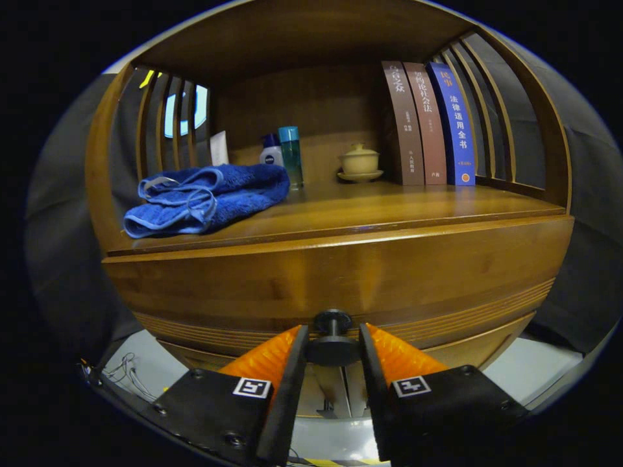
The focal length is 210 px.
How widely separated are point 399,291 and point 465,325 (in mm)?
87

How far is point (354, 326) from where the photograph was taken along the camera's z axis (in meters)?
0.14

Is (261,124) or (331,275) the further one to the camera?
(261,124)

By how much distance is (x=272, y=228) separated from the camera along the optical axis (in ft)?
0.50

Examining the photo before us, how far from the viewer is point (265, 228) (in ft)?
0.51

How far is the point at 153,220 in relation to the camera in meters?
0.18

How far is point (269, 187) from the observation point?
0.27 metres

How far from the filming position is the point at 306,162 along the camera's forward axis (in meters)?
0.45

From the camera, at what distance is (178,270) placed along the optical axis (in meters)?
0.14

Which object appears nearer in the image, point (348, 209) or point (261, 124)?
point (348, 209)

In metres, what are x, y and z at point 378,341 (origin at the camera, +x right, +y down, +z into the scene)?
(0.037, 0.072, 0.104)

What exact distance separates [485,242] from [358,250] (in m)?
0.09

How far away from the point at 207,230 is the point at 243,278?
0.07 m

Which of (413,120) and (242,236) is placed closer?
(242,236)

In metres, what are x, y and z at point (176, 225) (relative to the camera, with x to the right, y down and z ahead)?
(-0.132, -0.010, 0.178)

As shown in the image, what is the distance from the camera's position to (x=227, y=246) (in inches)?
5.68

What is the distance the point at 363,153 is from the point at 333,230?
27.8 centimetres

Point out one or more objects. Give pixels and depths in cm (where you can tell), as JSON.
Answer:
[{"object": "dark round knob", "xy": [332, 337]}, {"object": "small white bottle", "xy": [270, 152], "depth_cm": 39.8}, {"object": "countertop", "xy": [406, 205], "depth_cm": 17.1}, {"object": "saucer", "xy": [360, 178], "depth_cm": 36.5}, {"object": "folded blue towel", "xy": [206, 198], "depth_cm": 18.2}]
